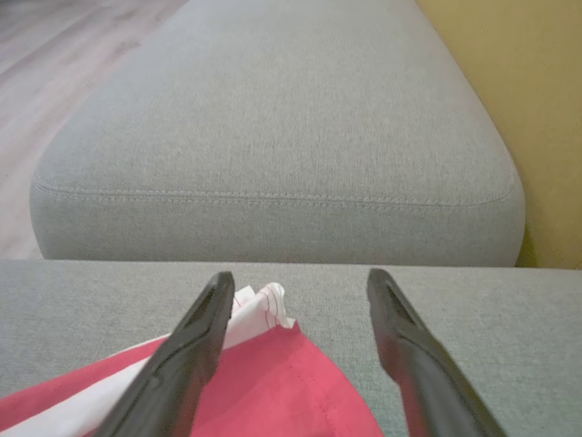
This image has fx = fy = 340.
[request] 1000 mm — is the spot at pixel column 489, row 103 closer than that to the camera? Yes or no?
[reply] Yes.
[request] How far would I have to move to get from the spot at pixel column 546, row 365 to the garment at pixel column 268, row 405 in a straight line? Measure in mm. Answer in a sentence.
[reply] A string stretched from the spot at pixel column 546, row 365 to the garment at pixel column 268, row 405 would measure 148 mm.
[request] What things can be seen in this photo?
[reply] Grey upholstered seating, red and white cloth, two dark gripper fingers, pale floor, yellow surface
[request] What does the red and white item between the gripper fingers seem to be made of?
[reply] It seems to be made of soft fabric.
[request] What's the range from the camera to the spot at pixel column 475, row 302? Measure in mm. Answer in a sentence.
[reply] Measured from the camera, the spot at pixel column 475, row 302 is 205 mm away.
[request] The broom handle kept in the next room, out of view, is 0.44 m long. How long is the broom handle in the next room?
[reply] The broom handle is 0.44 m long.
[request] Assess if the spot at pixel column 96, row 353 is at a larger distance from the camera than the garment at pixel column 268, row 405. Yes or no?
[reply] Yes.
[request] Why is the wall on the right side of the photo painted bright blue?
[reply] The surface on the right isn't blue; it's a mustard yellow.
